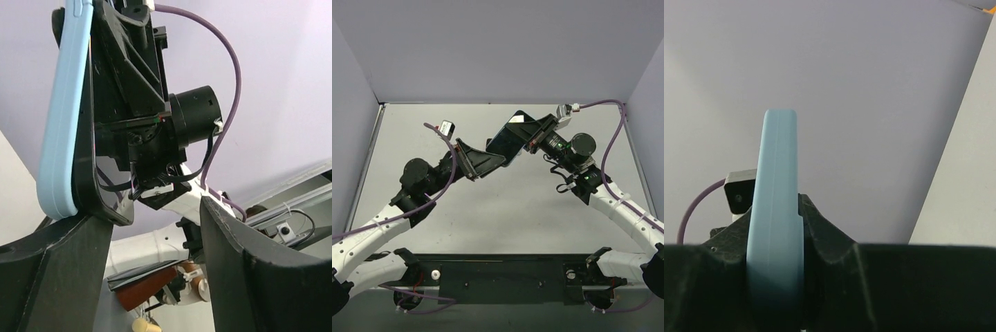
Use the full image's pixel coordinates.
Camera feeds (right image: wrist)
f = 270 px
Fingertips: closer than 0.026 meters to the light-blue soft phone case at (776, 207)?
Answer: no
